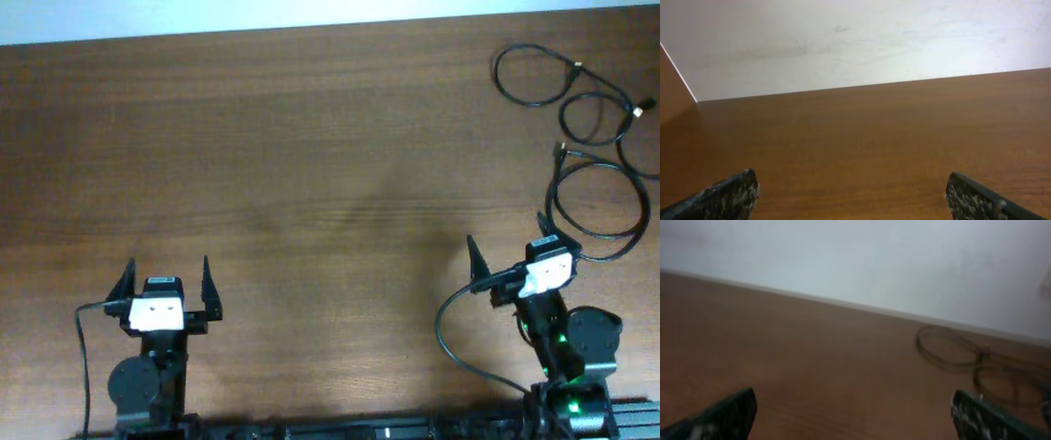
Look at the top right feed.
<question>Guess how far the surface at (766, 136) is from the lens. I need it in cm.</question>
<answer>43.4 centimetres.</answer>
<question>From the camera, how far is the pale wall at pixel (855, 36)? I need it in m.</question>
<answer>I'd say 0.553 metres.</answer>
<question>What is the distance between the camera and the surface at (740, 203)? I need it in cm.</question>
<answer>It's 8.1 centimetres away.</answer>
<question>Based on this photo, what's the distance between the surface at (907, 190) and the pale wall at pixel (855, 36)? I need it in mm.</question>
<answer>428 millimetres</answer>
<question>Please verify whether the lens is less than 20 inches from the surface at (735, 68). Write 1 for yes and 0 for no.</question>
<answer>0</answer>
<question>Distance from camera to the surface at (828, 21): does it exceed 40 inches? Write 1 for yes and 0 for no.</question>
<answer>0</answer>
